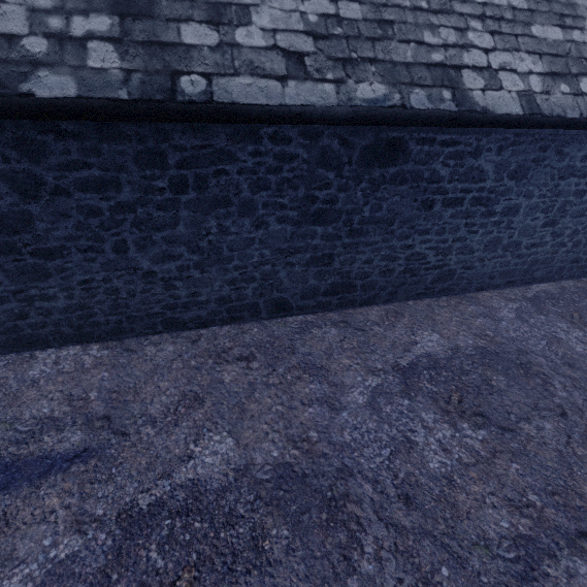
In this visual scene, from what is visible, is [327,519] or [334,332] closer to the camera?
[327,519]

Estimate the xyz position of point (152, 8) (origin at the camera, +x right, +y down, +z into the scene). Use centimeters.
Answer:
(-138, -278, 326)

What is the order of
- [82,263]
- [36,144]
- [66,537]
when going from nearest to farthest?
1. [66,537]
2. [36,144]
3. [82,263]

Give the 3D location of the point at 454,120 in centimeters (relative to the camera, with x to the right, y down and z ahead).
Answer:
(190, -204, 387)

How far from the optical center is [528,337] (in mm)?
5013

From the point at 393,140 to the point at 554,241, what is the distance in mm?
3971

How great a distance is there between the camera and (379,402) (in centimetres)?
392

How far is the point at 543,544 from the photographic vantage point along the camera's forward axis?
279 centimetres

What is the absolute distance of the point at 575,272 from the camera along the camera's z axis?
21.2 feet

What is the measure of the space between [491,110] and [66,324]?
232 inches

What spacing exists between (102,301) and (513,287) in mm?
6881

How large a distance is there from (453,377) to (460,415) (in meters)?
0.59

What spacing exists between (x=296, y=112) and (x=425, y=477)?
3869 mm

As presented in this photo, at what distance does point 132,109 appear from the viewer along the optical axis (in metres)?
3.02

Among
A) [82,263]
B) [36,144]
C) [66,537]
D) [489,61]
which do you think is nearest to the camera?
[66,537]

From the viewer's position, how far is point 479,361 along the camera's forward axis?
14.9 feet

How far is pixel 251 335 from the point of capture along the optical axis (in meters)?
4.77

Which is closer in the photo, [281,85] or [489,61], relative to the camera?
[281,85]

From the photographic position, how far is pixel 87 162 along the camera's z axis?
3.32m

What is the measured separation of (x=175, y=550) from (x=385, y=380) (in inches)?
110

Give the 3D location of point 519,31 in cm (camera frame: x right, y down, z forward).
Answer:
(303, -351, 439)

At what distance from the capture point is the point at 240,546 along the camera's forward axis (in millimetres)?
2704
